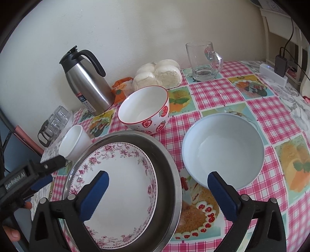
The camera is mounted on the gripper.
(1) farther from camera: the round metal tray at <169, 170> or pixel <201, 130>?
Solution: pixel <201, 130>
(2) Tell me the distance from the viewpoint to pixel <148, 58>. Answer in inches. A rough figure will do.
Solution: about 16 in
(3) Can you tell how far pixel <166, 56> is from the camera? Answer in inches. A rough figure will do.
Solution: about 16 in
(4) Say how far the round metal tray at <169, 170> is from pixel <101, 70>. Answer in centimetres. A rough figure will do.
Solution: about 35 cm
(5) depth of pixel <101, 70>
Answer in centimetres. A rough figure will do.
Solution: about 30 cm
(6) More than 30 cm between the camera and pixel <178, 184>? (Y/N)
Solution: N
